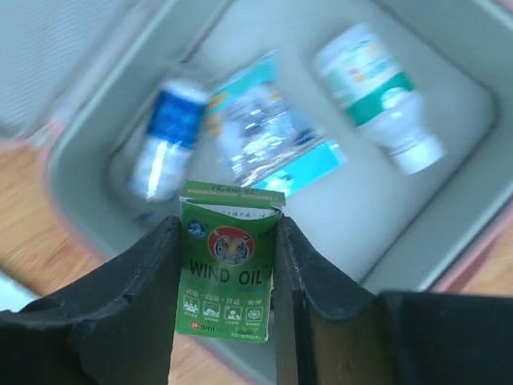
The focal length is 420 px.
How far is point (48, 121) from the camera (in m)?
0.242
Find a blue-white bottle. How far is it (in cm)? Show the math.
Pixel: (161, 168)
Endpoints: (149, 201), (191, 78)
Size in the image = √((191 - 149)² + (201 - 78)²) = 130 px
Physical size ≈ 9.1 cm
Depth = focal length × physical size / size in the image = 420 × 9.1 / 130 = 29.4 cm
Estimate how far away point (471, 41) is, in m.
0.255
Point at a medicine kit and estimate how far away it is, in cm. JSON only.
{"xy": [66, 29], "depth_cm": 24.7}
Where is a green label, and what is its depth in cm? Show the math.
Pixel: (228, 229)
Endpoints: (216, 337), (234, 188)
Size in the image = √((234 - 216)² + (337 - 188)²) = 150 px
Physical size ≈ 4.9 cm
Depth = focal length × physical size / size in the image = 420 × 4.9 / 150 = 13.7 cm
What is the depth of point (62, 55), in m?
0.245
